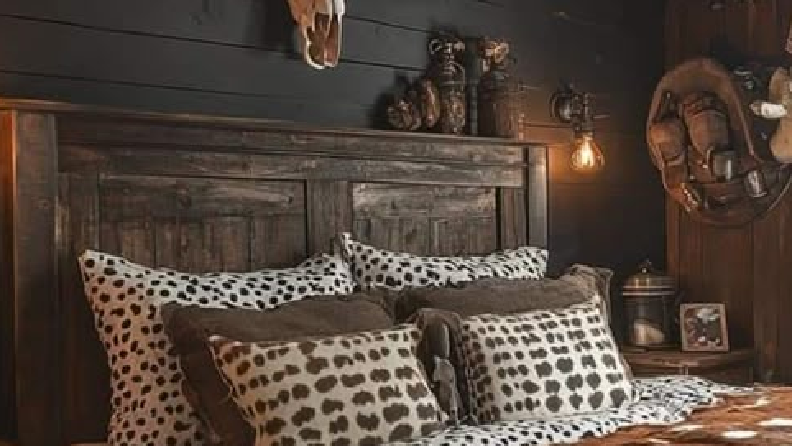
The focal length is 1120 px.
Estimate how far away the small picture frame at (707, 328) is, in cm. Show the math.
Edges: (679, 328), (728, 328)
Real size ≈ 17.3 cm
Apparent size = 728 - 679 = 49 px
Distance from the camera = focal length · real size / apparent size = 1120 · 17.3 / 49 = 395.4 cm
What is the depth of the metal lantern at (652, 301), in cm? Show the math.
Edges: (648, 263), (648, 350)
Real size ≈ 30.8 cm
Apparent size = 350 - 263 = 87 px
Distance from the camera = focal length · real size / apparent size = 1120 · 30.8 / 87 = 396.5 cm
